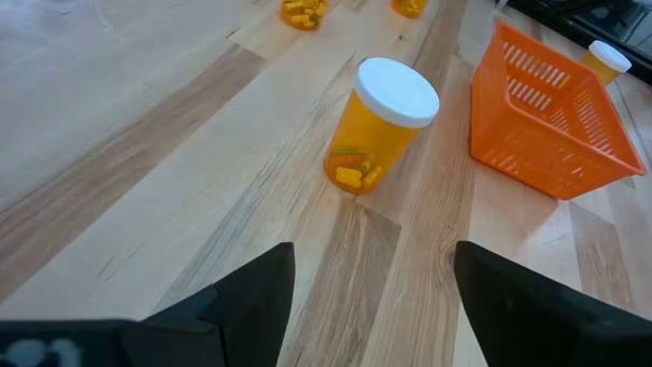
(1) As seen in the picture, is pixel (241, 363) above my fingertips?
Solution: No.
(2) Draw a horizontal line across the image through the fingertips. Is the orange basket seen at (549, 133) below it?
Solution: No.
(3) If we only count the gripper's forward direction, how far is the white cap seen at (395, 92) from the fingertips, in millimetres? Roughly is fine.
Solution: Still 80 mm.
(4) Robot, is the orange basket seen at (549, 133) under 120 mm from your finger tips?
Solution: no
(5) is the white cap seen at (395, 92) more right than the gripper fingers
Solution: yes
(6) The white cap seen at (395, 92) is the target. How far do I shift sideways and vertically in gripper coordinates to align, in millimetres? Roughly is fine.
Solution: It's 13 mm right and 46 mm up in the gripper's frame.
